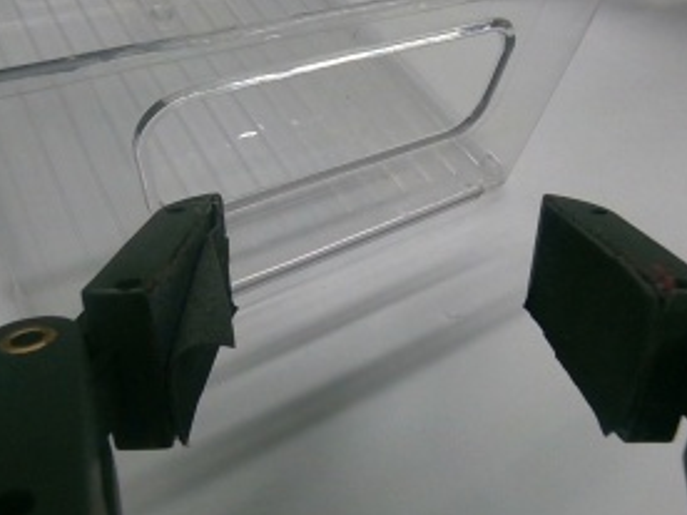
<question>Do you think point <416, 337> or point <359, 33> is closer to the camera? Tell me briefly.</question>
<answer>That's point <359, 33>.</answer>
<question>Any idea how far point <416, 337> is from point <424, 210>? Answer in mm. Tell me briefly.</question>
<answer>The distance is about 46 mm.</answer>
<question>Depth of point <471, 289> from the viewer? Answer in mm. Tell me briefly.</question>
<answer>The camera is 162 mm from point <471, 289>.</answer>
<question>Please determine how far apart point <88, 337> and point <523, 26> are. Answer in mm. Tell me briefly.</question>
<answer>Looks like 111 mm.</answer>
<question>nearer the camera? point <88, 337> or point <523, 478>
Tell me briefly.</question>
<answer>Point <88, 337>, it seems.</answer>
<question>I want to know how far point <523, 478> is from point <359, 33>. Answer in mm. Tell me briefly.</question>
<answer>Looks like 110 mm.</answer>
<question>Tell me the distance from the viewpoint to point <523, 26>. Answer in mm. Tell me briefly.</question>
<answer>About 123 mm.</answer>
